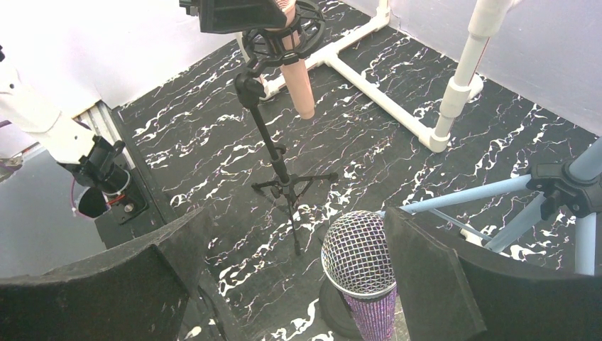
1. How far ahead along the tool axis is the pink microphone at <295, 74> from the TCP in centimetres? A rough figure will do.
~26 centimeters
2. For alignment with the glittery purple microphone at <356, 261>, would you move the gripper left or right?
Right
